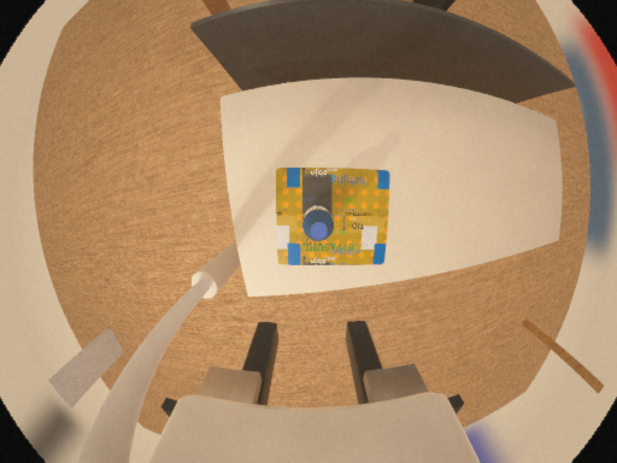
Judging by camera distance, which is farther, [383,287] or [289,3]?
[383,287]

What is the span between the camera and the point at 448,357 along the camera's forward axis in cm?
170.9

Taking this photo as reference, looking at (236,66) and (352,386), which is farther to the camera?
(352,386)

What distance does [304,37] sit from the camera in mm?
431

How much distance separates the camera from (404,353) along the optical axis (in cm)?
167.8

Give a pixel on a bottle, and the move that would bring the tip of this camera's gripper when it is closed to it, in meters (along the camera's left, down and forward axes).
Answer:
[317, 227], offset (-0.014, -0.064, 0.273)

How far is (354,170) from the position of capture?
1.728 ft

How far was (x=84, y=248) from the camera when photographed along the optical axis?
5.063 feet

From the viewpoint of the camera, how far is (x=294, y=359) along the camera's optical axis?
169.6 centimetres

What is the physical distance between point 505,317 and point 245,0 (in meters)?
4.103

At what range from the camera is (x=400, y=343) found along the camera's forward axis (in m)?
1.647

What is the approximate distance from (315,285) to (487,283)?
1.941m

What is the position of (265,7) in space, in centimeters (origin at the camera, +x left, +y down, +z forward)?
(9.4, -49.2, 29.0)

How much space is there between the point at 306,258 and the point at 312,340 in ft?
4.427

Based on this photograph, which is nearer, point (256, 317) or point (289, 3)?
point (289, 3)

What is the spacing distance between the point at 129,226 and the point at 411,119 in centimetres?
212.1

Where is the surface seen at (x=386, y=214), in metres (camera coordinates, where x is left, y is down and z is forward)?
(-0.205, -0.046, 0.548)

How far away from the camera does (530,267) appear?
4.881ft
